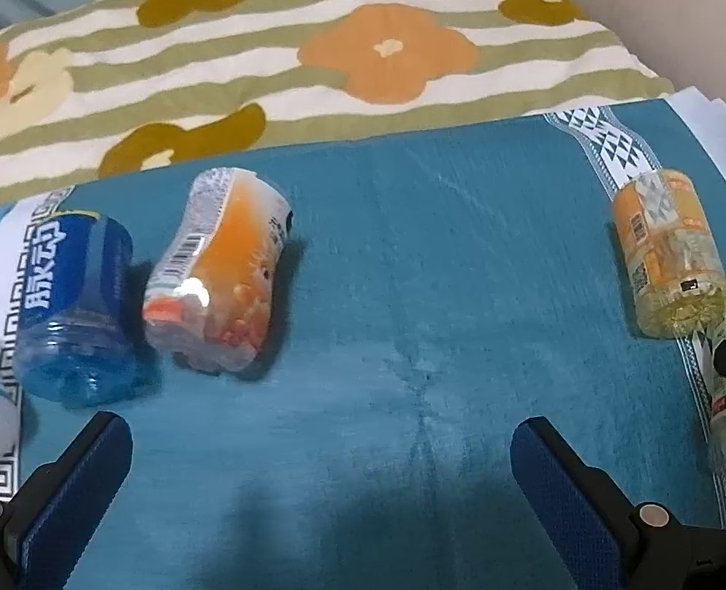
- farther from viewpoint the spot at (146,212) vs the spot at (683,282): The spot at (146,212)
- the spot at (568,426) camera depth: 20.3 cm
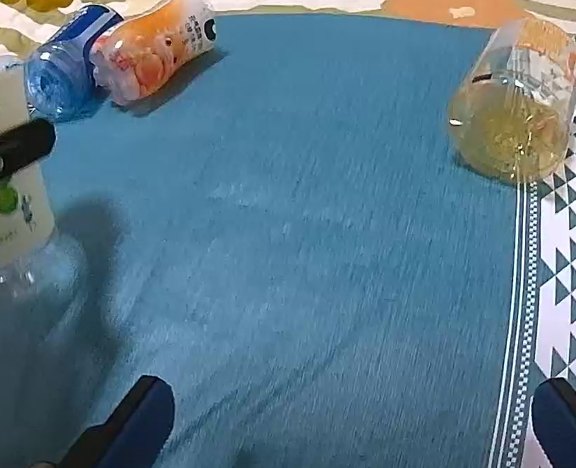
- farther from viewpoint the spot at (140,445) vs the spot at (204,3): The spot at (204,3)
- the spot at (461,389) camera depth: 14.3 cm
